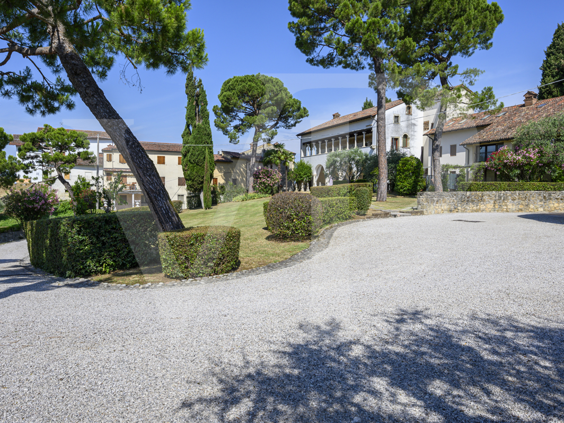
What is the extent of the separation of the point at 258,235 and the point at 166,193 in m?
3.95

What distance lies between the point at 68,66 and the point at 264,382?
6866 millimetres

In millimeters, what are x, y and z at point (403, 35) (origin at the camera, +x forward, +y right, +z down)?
(17793, 6350, -9258)

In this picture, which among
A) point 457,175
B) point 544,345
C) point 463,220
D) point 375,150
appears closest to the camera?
point 544,345

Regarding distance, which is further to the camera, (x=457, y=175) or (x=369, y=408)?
(x=457, y=175)

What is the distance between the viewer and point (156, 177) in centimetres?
705

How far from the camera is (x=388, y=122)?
28.8m

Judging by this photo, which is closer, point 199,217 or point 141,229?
point 141,229

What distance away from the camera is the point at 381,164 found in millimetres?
18340

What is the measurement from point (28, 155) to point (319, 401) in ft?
88.7

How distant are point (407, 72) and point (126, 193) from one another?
30.9m

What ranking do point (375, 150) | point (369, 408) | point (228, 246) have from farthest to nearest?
point (375, 150), point (228, 246), point (369, 408)

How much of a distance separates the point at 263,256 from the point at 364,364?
5198mm

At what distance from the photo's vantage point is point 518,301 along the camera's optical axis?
4.21m

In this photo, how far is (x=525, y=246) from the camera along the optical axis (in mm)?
7322

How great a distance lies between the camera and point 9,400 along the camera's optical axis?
7.82ft

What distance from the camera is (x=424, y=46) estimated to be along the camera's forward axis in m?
18.3

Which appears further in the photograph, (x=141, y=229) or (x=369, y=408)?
(x=141, y=229)

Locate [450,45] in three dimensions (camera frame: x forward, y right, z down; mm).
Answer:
(18231, 9035, -8927)

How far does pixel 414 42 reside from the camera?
17.1 m

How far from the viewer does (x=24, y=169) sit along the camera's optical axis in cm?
2133

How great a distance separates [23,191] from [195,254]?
1610 centimetres

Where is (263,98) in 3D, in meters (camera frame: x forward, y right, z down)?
(24.01, -1.39, -8.13)
